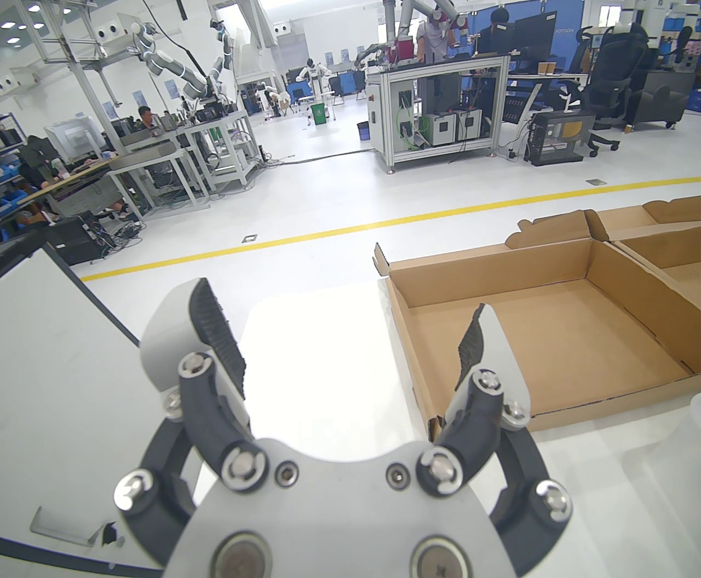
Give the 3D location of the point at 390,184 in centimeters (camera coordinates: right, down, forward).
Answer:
(48.9, -109.9, 264.0)

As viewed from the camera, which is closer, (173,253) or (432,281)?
(432,281)

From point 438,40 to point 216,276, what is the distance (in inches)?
116.85

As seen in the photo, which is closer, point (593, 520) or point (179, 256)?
point (593, 520)

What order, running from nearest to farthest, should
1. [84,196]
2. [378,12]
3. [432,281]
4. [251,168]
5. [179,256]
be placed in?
[432,281] < [179,256] < [84,196] < [251,168] < [378,12]

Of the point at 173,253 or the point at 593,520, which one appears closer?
the point at 593,520

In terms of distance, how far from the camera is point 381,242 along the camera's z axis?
188.7 centimetres

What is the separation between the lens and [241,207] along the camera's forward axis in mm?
2884

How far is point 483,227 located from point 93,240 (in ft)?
11.367

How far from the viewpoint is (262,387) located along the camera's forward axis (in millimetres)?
347

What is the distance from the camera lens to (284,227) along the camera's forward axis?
2337 millimetres

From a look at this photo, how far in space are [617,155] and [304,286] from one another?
3.318 m

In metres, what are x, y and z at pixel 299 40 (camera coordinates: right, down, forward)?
(-0.939, -5.608, 5.513)

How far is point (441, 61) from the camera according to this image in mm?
2346

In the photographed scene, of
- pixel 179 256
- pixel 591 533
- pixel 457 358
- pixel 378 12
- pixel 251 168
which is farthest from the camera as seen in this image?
pixel 378 12

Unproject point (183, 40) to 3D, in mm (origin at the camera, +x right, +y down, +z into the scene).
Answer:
(-3068, -4901, 4657)

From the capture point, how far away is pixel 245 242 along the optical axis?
2.239 meters

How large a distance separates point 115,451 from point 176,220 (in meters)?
3.163

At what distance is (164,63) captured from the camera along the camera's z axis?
7.655ft

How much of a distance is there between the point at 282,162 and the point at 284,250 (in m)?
2.555

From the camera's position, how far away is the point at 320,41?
17.561ft

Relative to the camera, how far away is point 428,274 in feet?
1.296

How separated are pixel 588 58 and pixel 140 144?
517.3cm
